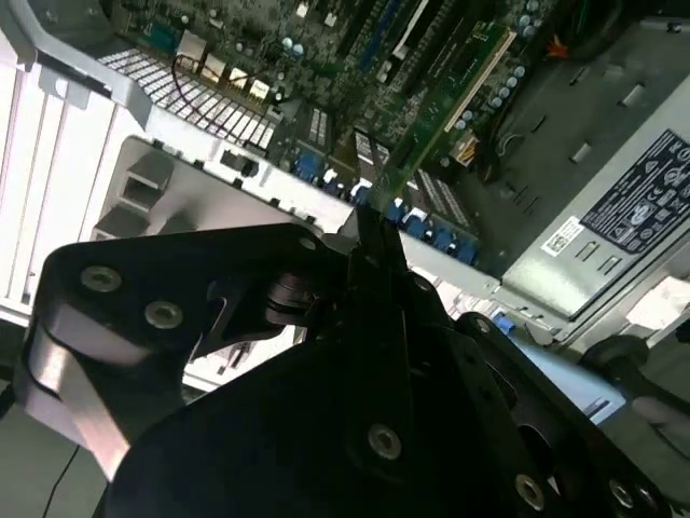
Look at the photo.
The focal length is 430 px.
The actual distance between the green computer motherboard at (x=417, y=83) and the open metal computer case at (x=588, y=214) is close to 0.172 meters.
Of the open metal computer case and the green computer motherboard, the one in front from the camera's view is the open metal computer case.
